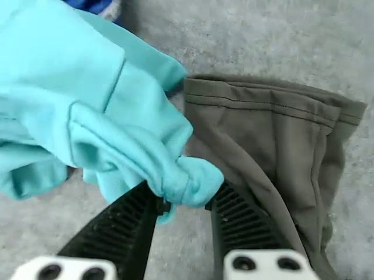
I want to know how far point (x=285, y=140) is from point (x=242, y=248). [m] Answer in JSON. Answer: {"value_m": 0.157}
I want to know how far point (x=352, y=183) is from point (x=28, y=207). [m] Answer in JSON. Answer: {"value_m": 0.302}
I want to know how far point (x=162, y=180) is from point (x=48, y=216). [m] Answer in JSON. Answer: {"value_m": 0.175}
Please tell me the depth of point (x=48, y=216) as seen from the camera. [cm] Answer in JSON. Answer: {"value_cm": 24.3}
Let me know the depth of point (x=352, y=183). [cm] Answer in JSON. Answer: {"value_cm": 25.4}
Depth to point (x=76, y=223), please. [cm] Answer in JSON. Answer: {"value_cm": 24.6}
